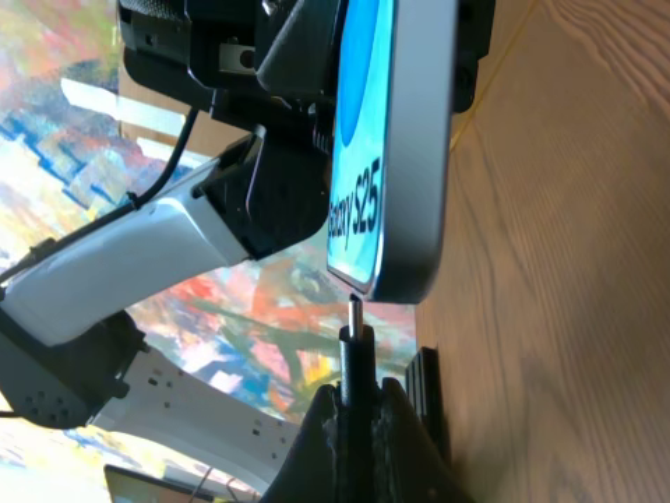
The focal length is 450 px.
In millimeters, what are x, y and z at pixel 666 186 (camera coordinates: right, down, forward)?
(238, -47, 317)

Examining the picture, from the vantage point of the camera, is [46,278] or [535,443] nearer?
[46,278]

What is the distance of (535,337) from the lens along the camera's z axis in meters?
0.414

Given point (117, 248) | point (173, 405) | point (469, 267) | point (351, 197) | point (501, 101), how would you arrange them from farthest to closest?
point (501, 101), point (469, 267), point (173, 405), point (117, 248), point (351, 197)

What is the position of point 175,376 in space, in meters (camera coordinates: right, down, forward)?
(-0.147, 0.115, 0.419)

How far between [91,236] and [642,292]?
0.374 m

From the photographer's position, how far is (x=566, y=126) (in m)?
0.469

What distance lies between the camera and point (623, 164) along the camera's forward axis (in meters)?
0.367

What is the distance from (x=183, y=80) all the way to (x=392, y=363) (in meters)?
1.132

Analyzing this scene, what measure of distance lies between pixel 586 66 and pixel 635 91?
10.3cm

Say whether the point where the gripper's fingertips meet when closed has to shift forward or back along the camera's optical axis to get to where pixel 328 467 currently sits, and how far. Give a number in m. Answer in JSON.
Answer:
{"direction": "back", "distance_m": 0.029}

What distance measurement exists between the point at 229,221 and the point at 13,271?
0.178 meters

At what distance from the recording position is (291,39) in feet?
0.385

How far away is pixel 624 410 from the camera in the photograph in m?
0.296

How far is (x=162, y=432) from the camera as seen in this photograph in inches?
15.64

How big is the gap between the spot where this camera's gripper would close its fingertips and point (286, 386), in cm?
135.3

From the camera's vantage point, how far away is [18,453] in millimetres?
1916

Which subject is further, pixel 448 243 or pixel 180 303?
pixel 180 303

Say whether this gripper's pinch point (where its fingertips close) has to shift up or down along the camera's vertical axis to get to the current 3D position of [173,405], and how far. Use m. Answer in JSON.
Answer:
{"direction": "down", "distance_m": 0.102}

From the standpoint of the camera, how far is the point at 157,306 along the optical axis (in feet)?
3.973

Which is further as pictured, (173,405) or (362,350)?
(173,405)

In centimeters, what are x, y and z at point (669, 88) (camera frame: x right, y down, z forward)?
(25.9, -12.6, 34.1)

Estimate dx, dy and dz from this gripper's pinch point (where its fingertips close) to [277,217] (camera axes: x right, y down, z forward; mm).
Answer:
(-34, -53, 160)

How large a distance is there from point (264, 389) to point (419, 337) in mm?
845

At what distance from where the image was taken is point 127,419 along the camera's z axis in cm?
38.4

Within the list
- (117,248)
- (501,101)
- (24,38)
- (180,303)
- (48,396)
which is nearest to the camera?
(117,248)

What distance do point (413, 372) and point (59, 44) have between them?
794mm
